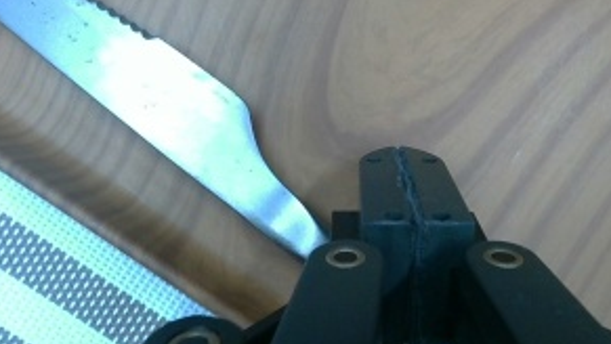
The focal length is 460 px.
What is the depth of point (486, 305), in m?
0.067
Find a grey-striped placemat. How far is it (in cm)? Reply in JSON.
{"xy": [5, 301], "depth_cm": 10.9}
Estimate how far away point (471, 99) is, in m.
0.114
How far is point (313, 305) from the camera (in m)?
0.064
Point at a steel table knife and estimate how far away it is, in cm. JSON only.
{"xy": [162, 89], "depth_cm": 10.9}
